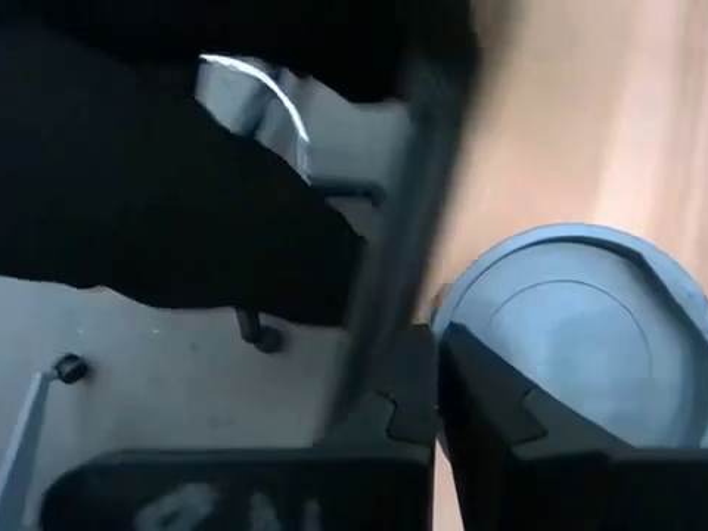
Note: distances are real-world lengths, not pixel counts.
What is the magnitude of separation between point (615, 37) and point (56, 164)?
373mm

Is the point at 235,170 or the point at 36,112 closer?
the point at 36,112

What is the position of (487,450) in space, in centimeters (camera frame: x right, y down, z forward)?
(1.9, 2.6, 6.6)

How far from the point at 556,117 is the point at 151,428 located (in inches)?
42.59

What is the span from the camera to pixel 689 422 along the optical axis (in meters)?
0.099

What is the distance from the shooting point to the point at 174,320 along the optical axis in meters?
1.051

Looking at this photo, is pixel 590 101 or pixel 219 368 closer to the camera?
pixel 590 101

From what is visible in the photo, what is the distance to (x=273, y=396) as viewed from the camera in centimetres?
99.3

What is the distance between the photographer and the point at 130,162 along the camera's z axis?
38.8 centimetres

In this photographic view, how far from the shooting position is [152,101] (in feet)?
1.305

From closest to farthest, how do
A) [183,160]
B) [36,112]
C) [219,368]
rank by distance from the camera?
[36,112], [183,160], [219,368]

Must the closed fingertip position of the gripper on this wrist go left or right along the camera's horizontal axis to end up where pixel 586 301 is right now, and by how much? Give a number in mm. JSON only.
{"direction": "right", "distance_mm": 34}

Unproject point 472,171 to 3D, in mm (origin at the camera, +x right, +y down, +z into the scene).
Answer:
(46, -36, 183)

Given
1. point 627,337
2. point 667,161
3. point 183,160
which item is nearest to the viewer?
point 627,337

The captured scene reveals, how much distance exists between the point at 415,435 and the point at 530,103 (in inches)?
6.29

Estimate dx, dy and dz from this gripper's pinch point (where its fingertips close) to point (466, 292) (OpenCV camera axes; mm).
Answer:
(6, -12, 1)

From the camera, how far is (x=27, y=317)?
114.5cm

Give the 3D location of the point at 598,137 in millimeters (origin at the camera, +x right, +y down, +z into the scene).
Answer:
(91, -48, 171)

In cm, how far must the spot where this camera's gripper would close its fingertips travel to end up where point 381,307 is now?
7.3

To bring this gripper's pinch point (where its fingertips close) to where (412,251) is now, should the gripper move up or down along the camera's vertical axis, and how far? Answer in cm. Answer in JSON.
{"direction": "up", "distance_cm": 2.4}

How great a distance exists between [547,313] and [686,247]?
9.0cm

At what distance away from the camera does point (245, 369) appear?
1008mm

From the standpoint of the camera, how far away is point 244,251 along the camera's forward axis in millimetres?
446

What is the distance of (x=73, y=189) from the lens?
37.9cm

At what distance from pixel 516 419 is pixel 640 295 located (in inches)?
2.47

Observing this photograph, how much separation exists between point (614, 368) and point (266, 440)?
0.975 meters

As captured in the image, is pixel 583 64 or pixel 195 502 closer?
pixel 195 502
